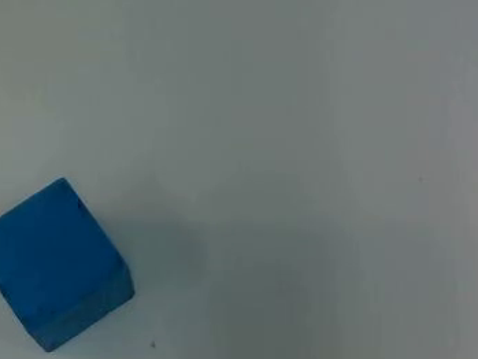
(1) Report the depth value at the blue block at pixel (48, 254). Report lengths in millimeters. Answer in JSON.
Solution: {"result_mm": 340}
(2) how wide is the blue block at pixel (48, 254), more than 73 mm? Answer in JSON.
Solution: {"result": false}
